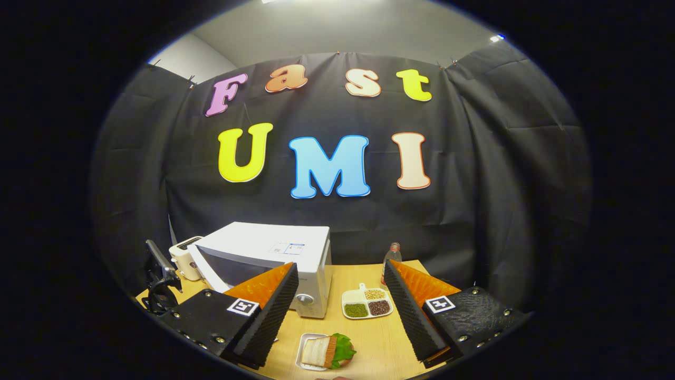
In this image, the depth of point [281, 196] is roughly 746 mm.
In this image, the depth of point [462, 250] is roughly 666 mm.
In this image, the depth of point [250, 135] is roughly 716 mm.
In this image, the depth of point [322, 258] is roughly 407 mm.
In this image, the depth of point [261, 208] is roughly 744 mm.
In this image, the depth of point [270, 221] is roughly 751 mm.
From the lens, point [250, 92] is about 684 mm away.
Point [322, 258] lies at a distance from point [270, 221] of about 449 mm.
